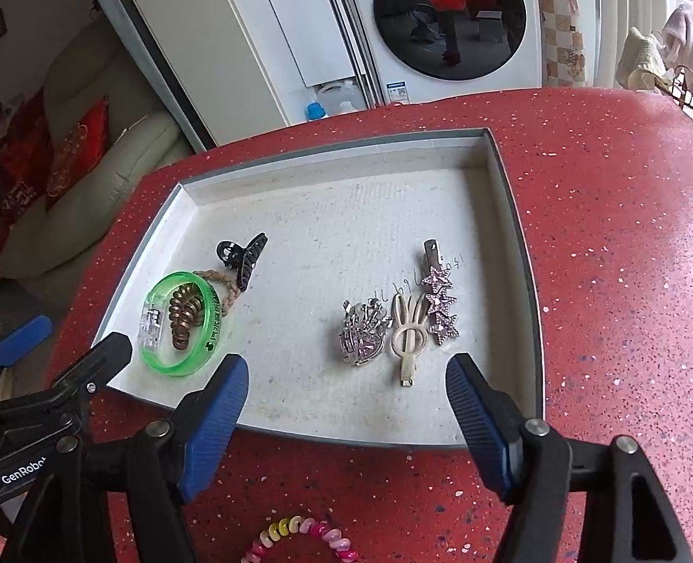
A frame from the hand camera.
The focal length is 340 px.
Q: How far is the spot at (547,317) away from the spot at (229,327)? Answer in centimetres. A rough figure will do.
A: 20
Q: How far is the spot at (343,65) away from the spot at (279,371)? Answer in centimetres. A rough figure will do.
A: 115
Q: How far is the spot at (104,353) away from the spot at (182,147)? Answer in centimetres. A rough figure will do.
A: 108
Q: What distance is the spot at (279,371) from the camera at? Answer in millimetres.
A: 190
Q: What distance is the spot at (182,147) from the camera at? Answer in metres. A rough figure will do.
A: 0.99
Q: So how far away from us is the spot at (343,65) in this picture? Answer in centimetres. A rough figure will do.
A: 101
